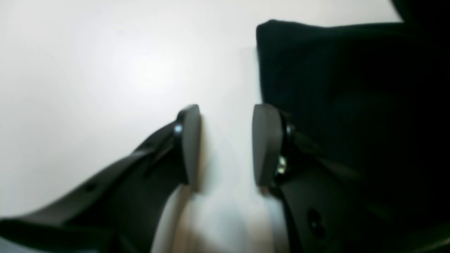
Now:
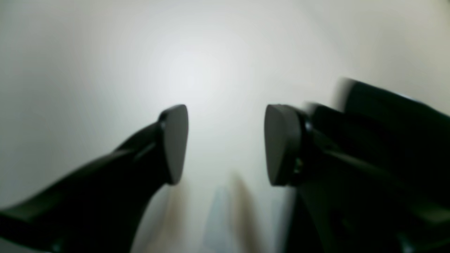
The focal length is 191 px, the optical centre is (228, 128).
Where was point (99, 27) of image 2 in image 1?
out of view
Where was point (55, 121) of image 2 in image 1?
out of view
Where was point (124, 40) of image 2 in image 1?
out of view
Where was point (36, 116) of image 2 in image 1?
out of view
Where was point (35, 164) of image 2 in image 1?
out of view
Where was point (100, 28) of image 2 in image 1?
out of view
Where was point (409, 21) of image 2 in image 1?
out of view
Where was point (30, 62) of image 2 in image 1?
out of view
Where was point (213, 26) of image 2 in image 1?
out of view
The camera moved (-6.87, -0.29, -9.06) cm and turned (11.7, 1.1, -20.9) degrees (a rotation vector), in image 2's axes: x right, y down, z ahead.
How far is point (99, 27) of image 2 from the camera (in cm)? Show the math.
In image 1: out of view, so can't triangulate
Estimated depth ≈ 20.4 cm
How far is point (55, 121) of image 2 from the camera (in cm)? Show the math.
In image 1: out of view, so can't triangulate
Estimated depth ≈ 17.5 cm
